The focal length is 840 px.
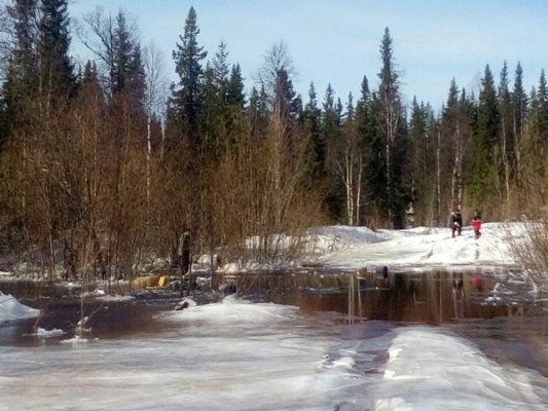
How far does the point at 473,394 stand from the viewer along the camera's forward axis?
29.2ft

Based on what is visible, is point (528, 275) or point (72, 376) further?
point (528, 275)

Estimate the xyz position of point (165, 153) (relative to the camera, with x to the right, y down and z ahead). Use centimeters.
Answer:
(-465, -222, 3569)

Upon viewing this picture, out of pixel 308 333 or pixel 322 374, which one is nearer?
pixel 322 374

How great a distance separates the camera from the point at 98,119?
26736 mm

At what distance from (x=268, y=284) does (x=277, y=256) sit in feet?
28.0

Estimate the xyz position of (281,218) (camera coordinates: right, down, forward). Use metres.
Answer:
(0.30, 0.54, 35.10)

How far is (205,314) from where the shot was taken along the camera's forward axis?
17.3 meters

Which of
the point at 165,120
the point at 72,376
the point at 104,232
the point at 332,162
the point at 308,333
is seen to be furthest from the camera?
the point at 332,162

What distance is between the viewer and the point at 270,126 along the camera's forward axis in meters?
37.6

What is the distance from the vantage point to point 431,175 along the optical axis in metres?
75.5

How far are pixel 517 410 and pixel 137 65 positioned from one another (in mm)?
56165

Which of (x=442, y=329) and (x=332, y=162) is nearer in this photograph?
(x=442, y=329)

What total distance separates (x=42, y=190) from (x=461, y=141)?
2071 inches

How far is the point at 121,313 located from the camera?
1841cm

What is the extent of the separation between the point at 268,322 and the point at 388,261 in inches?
866

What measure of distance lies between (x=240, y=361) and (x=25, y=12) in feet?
152

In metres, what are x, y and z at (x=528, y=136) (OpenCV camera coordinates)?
(7.64, -2.08, 25.24)

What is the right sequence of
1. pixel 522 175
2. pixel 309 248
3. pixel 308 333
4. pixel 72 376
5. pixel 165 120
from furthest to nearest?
pixel 165 120, pixel 309 248, pixel 522 175, pixel 308 333, pixel 72 376

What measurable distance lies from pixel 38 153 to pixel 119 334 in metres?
14.2

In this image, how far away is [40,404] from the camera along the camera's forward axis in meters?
8.65

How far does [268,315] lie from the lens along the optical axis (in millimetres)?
17188

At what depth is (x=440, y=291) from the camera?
23709 mm
